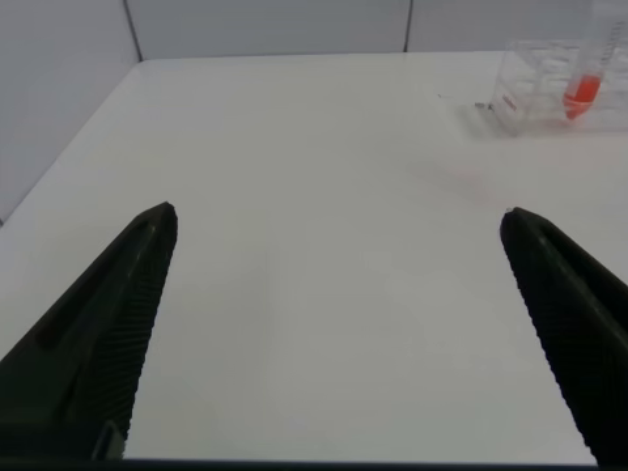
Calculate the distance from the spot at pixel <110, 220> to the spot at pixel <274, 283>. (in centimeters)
I get 15.8 centimeters.
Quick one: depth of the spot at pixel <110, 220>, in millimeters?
350 millimeters.
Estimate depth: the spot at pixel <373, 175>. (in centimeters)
39.4 centimeters, roughly.
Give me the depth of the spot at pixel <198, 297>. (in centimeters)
Somewhere near 29.1 centimeters.
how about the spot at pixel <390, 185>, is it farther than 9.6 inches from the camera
yes
